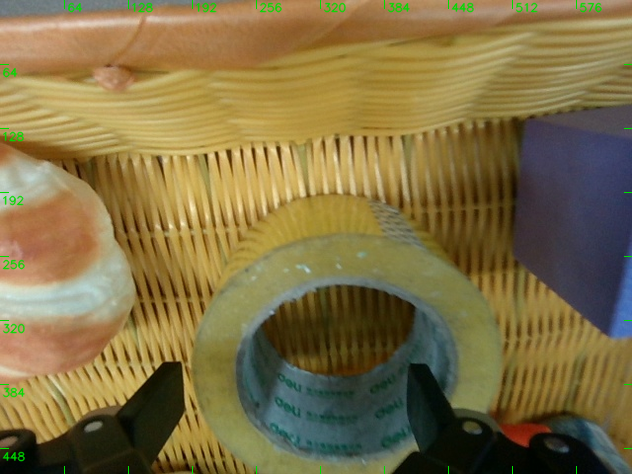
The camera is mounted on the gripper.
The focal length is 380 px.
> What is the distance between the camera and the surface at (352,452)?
Approximately 15.7 centimeters.
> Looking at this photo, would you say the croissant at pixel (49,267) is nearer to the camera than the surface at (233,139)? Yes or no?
Yes.
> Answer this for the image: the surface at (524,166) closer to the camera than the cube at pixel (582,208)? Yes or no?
No.
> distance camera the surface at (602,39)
Approximately 10.0 centimeters.
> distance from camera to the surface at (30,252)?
Approximately 11.8 centimeters.
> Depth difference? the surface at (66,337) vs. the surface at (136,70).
Approximately 3.2 centimeters.
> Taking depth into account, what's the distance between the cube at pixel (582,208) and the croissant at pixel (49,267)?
Approximately 17.2 centimeters.
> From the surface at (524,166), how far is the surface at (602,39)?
Approximately 5.8 centimeters.
